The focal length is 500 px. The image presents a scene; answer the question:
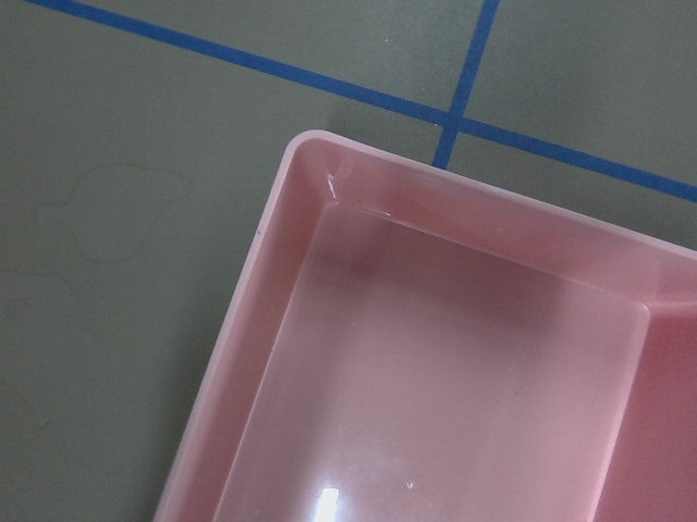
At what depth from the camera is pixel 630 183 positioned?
0.330 meters

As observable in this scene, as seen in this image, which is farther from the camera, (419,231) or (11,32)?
(11,32)

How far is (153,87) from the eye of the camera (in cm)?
34.4

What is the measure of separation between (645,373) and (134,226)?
339mm

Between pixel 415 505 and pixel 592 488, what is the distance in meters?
0.111

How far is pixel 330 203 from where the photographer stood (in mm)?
330

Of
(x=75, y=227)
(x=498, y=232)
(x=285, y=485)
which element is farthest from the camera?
(x=75, y=227)

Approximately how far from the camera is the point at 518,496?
312 mm

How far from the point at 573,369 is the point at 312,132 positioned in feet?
0.727

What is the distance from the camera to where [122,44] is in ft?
1.141

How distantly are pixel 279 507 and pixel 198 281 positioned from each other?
0.501ft

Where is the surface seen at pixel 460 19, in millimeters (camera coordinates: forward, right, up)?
(343, 75, 164)

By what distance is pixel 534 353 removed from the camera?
0.320 metres

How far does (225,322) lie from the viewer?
0.224 metres

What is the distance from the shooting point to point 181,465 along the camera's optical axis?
22.2 cm

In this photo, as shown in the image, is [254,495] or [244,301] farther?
[254,495]

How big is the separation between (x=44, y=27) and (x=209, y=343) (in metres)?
0.251

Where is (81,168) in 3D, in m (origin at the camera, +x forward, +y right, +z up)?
(0.341, -0.182, 0.062)

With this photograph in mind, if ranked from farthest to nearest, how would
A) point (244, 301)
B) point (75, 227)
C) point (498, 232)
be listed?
1. point (75, 227)
2. point (498, 232)
3. point (244, 301)

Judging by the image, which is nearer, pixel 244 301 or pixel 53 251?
pixel 244 301

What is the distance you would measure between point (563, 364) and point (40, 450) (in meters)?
0.340

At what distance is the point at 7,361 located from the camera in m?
0.331

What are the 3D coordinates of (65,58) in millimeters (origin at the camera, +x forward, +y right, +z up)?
(348, -197, 140)
